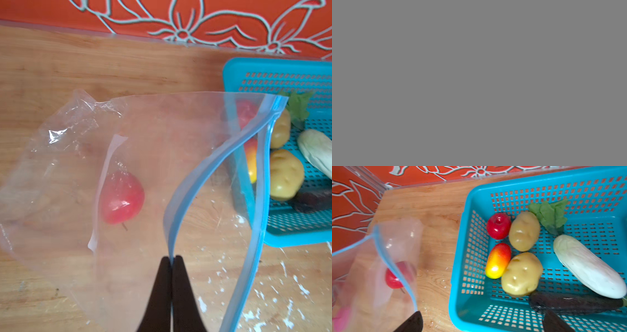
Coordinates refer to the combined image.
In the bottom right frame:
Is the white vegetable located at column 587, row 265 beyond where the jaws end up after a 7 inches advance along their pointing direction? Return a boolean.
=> False
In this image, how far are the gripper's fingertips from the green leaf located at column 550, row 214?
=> 10.4 inches.
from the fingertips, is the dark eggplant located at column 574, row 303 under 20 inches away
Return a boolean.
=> True
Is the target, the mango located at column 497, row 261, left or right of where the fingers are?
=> Right.
